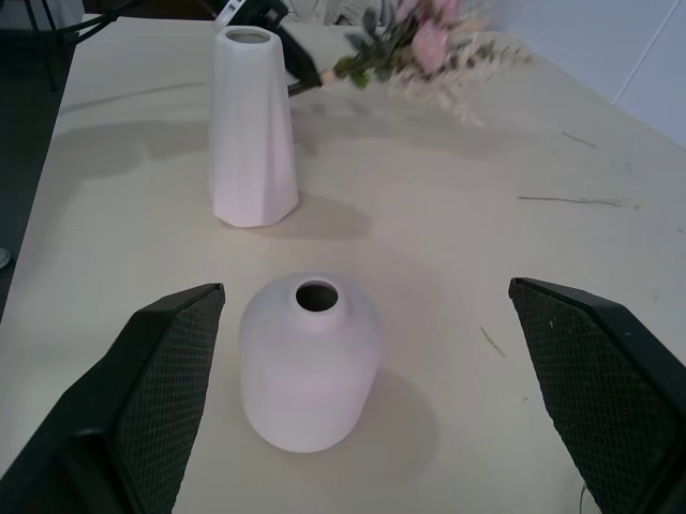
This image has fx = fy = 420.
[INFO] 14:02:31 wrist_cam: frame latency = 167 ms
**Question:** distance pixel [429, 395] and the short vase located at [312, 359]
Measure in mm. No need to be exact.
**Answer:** Approx. 105 millimeters.

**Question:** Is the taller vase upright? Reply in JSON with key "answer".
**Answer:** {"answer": "yes"}

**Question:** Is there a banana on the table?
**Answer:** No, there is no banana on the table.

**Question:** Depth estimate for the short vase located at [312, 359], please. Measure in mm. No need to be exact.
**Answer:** Approx. 180 millimeters.

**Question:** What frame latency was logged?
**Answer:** The logged frame latency was 167 ms.

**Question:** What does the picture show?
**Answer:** Two pale vases stand on a light table between dark gripper fingers, with pink flowers and another dark gripper-like device behind them.

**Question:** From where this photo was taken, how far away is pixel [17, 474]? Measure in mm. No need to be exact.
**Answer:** Approx. 52 millimeters.

